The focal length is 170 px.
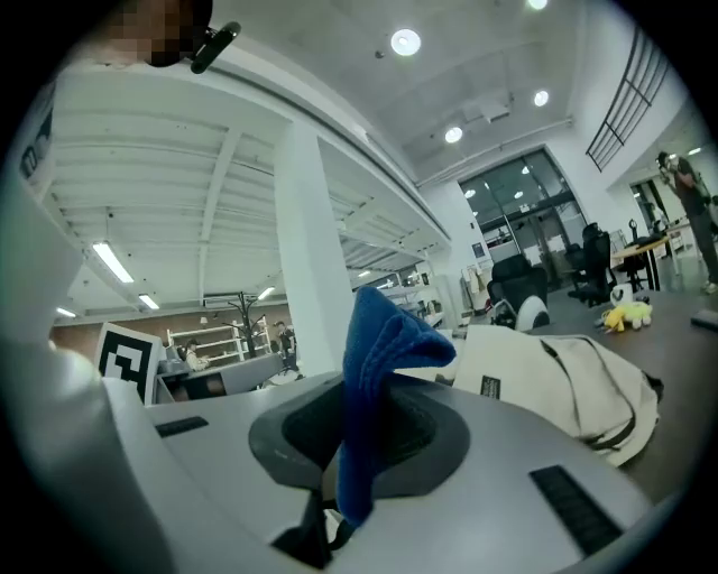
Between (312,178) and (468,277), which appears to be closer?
(312,178)

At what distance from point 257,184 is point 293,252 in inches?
58.64

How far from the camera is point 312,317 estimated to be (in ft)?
2.18

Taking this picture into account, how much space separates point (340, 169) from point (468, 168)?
5.37 meters

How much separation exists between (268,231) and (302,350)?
234.2 cm

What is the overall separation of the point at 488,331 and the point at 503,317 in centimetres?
107.7

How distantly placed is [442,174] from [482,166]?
4.459 ft

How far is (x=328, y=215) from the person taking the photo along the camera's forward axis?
2.742 feet

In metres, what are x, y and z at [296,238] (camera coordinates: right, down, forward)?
(-0.302, -0.225, 0.718)

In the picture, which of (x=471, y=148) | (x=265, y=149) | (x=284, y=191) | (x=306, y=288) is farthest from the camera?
(x=471, y=148)

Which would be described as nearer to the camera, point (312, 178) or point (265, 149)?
point (312, 178)

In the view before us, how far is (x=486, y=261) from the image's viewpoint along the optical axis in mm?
4395

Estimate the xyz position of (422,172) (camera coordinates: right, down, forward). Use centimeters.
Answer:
(207.2, -408.1, 509.5)

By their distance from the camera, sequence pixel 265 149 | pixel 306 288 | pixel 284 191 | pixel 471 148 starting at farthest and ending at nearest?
pixel 471 148, pixel 265 149, pixel 284 191, pixel 306 288

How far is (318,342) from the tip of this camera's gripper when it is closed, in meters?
0.60

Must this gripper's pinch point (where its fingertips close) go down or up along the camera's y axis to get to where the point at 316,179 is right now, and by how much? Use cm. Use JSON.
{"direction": "up", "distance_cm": 66.6}

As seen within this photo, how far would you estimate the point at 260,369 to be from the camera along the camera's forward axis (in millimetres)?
156

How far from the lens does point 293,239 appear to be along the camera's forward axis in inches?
28.97

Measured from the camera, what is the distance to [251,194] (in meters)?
1.60

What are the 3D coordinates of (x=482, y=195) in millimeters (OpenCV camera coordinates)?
(3908, -3023, 4449)

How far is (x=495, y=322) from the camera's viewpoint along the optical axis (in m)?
1.02

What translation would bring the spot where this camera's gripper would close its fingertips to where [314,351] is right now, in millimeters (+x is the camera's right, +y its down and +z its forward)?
(-197, 214, 563)

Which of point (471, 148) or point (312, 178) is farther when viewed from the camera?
point (471, 148)

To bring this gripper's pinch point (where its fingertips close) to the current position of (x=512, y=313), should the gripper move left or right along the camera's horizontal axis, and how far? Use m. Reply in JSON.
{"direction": "right", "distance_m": 1.115}

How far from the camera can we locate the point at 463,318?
4875mm

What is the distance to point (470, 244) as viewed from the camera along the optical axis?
4668 millimetres

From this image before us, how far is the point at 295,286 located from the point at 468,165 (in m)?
6.44
